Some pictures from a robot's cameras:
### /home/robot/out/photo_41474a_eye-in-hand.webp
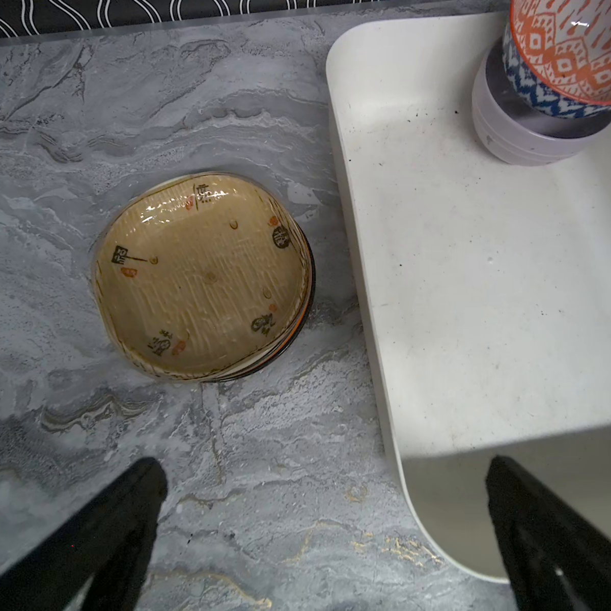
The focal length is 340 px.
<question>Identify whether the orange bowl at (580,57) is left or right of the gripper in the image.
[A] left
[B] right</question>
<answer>B</answer>
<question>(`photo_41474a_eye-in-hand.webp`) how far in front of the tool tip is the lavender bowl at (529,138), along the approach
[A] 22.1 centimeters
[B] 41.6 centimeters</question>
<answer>A</answer>
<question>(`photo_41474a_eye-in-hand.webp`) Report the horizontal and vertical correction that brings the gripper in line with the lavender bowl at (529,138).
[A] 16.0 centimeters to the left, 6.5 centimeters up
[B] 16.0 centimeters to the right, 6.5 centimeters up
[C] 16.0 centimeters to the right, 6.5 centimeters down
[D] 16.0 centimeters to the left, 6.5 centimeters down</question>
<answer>B</answer>
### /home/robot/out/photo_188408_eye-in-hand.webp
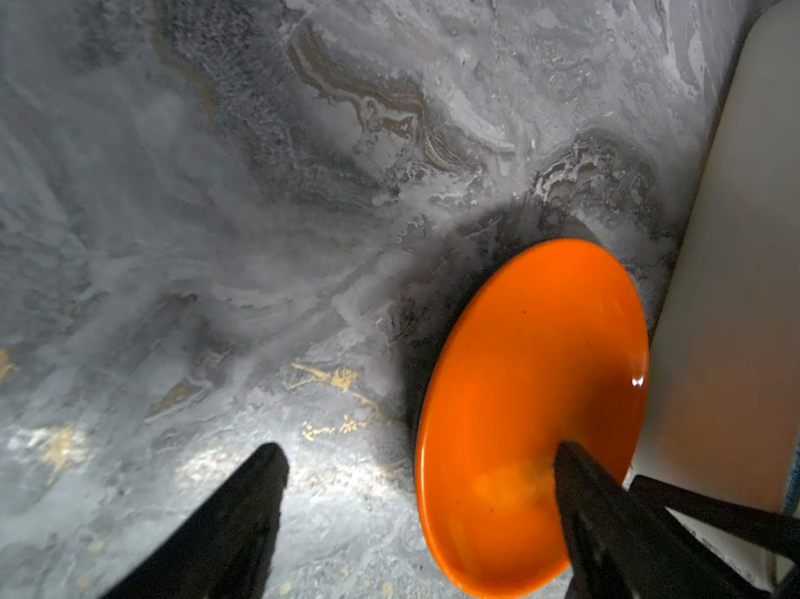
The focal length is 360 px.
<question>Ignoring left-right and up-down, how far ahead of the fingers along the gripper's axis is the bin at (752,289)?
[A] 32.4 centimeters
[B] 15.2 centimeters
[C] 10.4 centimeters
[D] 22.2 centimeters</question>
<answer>C</answer>
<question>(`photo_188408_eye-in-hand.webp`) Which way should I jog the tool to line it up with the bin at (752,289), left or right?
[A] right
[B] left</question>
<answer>A</answer>
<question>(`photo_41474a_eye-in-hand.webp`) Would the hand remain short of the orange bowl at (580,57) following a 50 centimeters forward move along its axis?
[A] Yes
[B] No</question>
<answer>B</answer>
